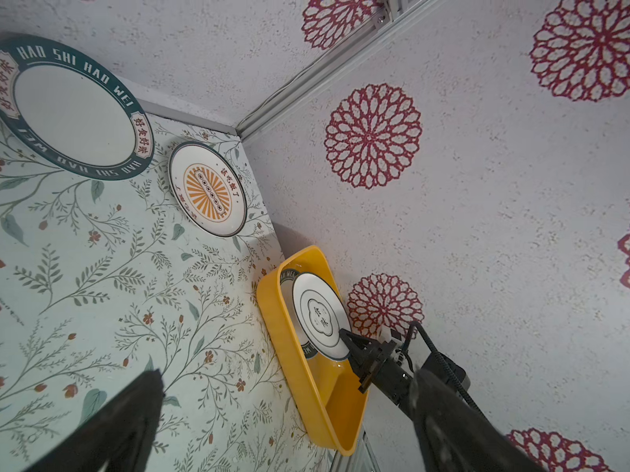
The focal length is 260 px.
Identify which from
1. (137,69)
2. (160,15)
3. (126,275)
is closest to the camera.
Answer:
(126,275)

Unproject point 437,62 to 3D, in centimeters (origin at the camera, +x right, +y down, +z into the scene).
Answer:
(23.5, -31.7, 54.2)

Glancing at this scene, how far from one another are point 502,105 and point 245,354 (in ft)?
2.03

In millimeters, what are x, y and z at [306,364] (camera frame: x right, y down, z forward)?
(-18, 209, 460)

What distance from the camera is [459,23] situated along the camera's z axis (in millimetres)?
520

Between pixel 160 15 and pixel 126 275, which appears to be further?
pixel 160 15

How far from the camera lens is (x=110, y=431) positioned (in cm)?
6.2

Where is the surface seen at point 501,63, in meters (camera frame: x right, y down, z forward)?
(0.328, -0.288, 0.509)

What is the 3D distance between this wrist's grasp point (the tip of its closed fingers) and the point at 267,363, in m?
0.43

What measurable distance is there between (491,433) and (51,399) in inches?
13.18

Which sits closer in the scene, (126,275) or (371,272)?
(126,275)

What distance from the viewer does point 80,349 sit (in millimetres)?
246

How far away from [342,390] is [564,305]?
0.46 meters

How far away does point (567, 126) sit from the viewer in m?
0.49

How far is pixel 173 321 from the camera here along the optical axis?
1.129 ft

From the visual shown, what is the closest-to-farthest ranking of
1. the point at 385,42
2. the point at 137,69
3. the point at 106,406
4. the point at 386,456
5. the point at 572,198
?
the point at 106,406 → the point at 137,69 → the point at 572,198 → the point at 385,42 → the point at 386,456

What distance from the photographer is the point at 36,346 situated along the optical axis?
8.58 inches

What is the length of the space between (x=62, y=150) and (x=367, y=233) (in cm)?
56.5

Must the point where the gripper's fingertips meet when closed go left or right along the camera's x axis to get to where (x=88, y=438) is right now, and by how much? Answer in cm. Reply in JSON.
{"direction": "left", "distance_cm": 4.3}

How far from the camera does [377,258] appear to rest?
64.6cm

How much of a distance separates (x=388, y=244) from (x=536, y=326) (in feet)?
0.98

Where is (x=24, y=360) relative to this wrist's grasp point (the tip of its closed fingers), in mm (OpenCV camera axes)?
(-249, 56, 115)

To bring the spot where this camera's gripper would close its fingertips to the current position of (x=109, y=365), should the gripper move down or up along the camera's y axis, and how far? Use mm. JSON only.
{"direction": "down", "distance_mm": 83}

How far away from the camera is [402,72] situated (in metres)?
0.57

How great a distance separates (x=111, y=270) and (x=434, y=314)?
614 millimetres

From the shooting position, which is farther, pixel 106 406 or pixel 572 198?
pixel 572 198

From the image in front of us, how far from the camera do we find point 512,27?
0.50 m
